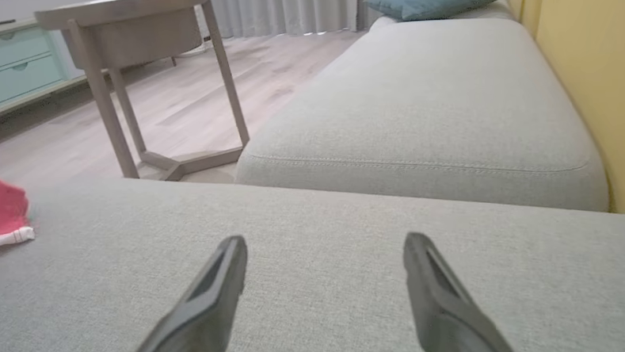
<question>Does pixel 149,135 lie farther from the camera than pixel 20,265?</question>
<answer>yes</answer>
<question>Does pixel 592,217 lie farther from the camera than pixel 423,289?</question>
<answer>yes</answer>
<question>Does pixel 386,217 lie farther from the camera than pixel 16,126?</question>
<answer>no</answer>
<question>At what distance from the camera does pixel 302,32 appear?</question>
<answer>384.8 cm</answer>
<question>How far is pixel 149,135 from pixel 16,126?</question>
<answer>103.3 cm</answer>
